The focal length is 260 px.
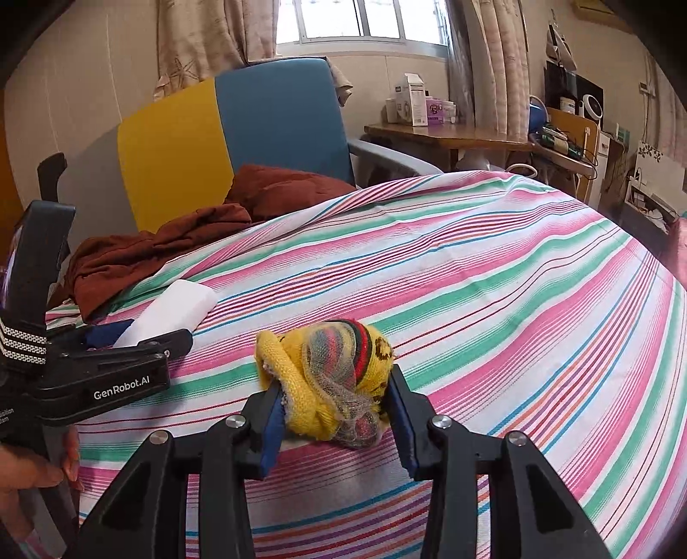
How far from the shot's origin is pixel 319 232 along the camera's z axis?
0.275 meters

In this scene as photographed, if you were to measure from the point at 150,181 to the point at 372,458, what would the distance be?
919 millimetres

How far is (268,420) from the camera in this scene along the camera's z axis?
81 millimetres

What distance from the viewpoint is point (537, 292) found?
168 millimetres

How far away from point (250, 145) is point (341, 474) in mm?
833

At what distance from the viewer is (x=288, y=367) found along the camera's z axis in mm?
105

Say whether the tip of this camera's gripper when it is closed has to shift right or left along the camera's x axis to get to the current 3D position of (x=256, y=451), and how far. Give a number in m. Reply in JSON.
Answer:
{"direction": "left", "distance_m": 0.026}

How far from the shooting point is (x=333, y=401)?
10.1cm

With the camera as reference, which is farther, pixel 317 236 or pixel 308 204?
pixel 308 204

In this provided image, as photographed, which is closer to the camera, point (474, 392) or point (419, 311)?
point (474, 392)

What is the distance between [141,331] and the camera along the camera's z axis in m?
0.170

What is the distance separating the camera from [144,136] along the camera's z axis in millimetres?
555

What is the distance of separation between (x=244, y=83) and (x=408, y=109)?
24.56 inches

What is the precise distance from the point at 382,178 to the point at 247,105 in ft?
2.269

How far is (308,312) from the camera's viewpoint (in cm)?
19.0

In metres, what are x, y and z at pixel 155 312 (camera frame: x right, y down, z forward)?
(-0.154, 0.011, 0.186)

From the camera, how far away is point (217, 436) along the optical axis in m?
0.068

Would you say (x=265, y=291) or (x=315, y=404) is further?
(x=265, y=291)

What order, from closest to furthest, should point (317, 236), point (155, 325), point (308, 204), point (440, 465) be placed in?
point (440, 465) < point (155, 325) < point (317, 236) < point (308, 204)

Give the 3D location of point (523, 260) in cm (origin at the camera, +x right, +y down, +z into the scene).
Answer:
(17.4, -3.6, 19.9)

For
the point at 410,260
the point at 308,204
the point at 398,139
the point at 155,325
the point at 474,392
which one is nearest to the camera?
the point at 474,392

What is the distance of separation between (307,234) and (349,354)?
0.641 feet

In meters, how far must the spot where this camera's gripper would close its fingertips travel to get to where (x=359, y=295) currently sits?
0.079

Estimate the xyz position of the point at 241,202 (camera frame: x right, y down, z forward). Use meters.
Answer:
(-0.191, -0.194, 0.477)

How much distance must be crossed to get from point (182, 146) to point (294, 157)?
36.6 cm

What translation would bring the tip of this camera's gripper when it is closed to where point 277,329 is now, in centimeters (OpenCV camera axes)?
(-4.4, -1.6, 5.4)

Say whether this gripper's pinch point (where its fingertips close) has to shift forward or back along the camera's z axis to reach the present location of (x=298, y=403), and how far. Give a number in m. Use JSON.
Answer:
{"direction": "back", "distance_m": 0.031}
